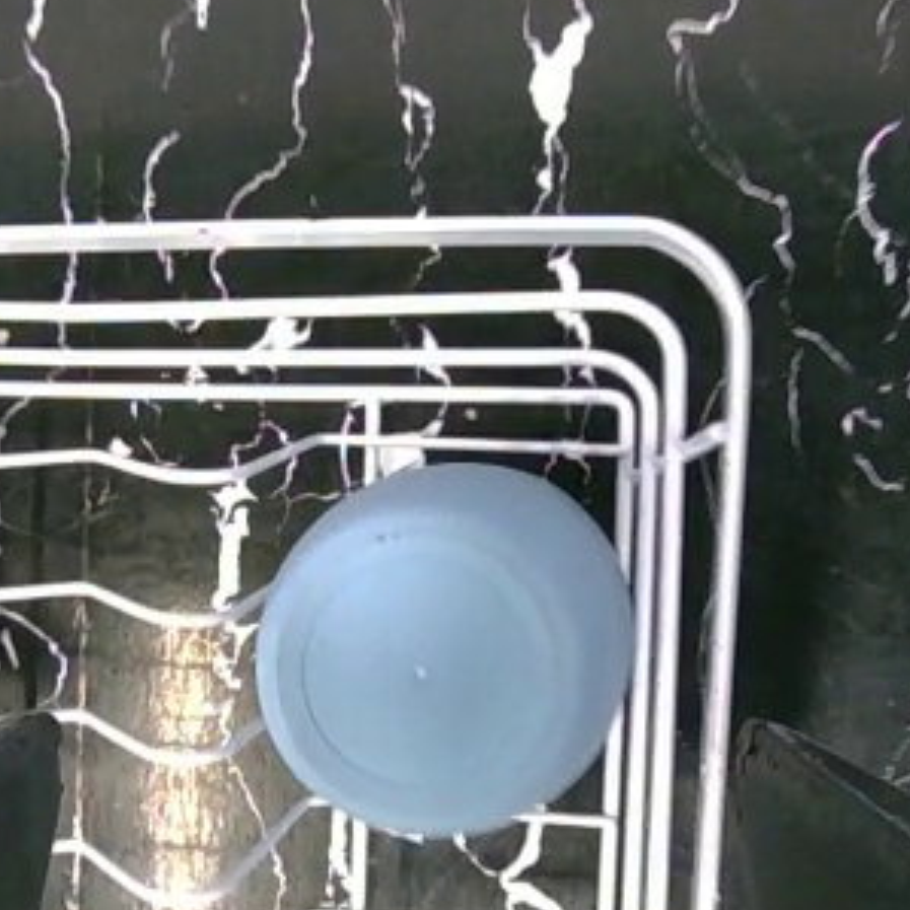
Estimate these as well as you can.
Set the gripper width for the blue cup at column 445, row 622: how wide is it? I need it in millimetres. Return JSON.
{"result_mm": 64}

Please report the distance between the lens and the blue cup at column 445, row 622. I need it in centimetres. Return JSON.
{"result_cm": 18.4}

